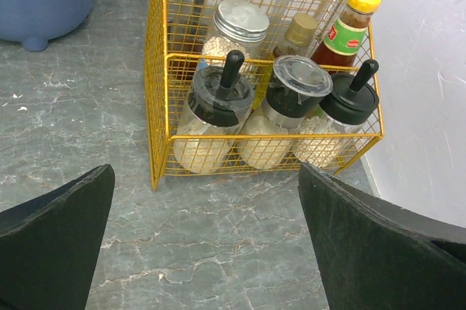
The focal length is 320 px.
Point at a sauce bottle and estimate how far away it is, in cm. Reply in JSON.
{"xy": [341, 45], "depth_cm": 36.4}
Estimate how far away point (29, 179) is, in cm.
36.1
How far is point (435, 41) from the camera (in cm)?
46.0
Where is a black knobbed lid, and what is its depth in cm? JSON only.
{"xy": [351, 101], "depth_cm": 34.4}
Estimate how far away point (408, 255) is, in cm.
6.8
